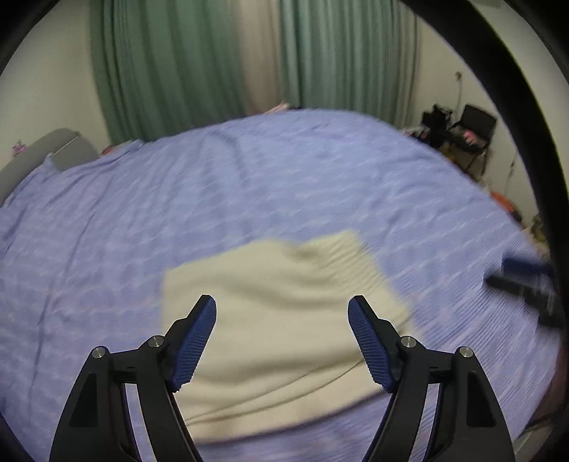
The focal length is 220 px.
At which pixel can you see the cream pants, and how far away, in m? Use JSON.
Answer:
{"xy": [285, 320], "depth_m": 0.247}

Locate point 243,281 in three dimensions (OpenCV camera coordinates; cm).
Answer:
(-4.9, 5.2, 27.6)

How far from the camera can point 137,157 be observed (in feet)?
2.86

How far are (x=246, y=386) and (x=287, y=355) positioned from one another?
0.07m

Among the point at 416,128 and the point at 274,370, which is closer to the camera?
the point at 274,370

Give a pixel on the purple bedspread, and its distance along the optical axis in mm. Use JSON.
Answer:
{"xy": [249, 185], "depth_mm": 532}

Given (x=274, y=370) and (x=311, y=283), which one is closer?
(x=274, y=370)

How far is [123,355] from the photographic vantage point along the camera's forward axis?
6.1 centimetres

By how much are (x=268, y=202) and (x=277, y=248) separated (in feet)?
0.68

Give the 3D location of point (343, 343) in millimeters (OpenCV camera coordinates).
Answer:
(72, 119, 228)

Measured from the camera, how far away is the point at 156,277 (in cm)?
35.2

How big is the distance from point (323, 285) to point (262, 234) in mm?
185

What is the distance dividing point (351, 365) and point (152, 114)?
226.0 centimetres

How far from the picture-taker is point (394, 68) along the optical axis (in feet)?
5.25

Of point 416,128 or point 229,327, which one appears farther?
point 416,128

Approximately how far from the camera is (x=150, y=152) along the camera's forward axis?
887 mm

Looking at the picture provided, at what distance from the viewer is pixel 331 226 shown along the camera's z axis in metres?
0.42

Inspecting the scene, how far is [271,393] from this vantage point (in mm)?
220

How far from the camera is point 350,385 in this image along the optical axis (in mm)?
220
